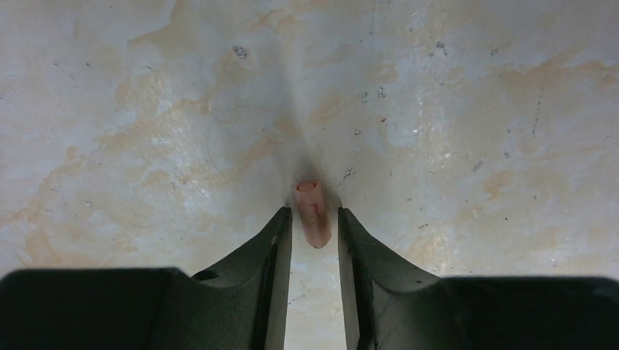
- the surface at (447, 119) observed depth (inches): 5.3
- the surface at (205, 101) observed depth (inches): 5.1
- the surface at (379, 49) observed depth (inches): 4.8
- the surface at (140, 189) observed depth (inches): 5.7
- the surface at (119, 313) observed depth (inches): 1.2
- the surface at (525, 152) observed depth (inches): 5.6
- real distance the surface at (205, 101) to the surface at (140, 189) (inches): 2.1
